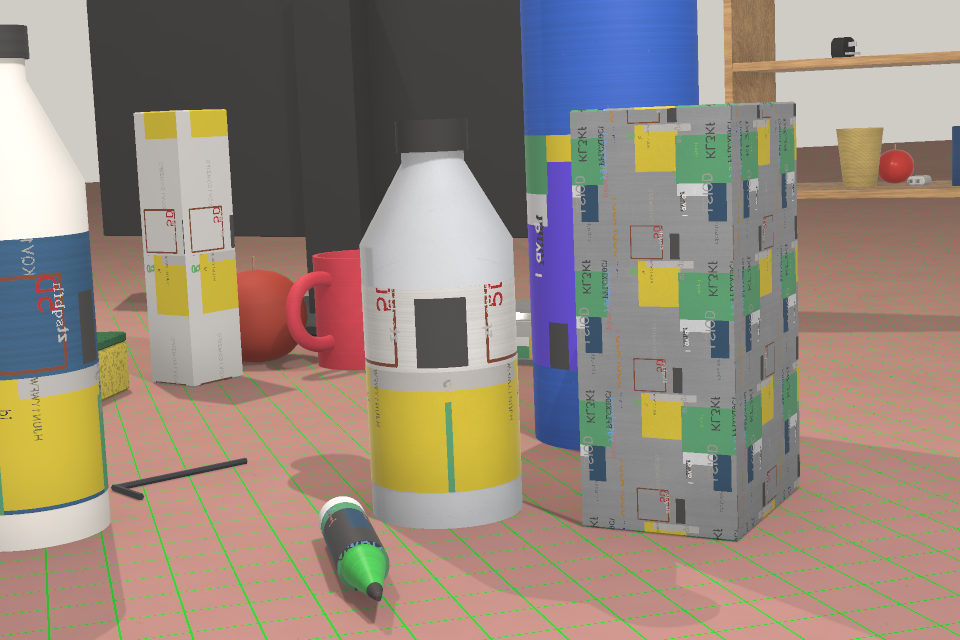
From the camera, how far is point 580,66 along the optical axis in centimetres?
70.2

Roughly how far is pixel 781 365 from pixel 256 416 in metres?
0.349

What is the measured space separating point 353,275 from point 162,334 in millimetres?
131

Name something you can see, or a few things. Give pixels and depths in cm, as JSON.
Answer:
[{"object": "box", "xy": [188, 246], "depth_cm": 94.4}, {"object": "bottle", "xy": [440, 341], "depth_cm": 58.9}]

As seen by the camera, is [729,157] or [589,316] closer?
[729,157]

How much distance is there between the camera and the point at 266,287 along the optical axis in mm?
1018

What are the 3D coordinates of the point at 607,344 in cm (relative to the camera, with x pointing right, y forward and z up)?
(5.0, 57.8, -1.0)

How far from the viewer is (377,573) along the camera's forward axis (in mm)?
502

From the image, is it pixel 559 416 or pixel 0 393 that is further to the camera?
pixel 559 416

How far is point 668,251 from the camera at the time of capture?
0.561 metres

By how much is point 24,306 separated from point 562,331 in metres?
0.263

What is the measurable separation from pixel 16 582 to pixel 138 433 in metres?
0.266

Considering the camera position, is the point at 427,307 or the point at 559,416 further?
the point at 559,416

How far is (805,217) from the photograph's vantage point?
2189 millimetres

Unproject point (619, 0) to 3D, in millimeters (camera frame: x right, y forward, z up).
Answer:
(66, 694, 150)

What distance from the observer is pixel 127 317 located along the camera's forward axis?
132.8 centimetres

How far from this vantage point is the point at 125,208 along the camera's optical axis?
1343 mm

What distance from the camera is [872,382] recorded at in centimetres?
87.7
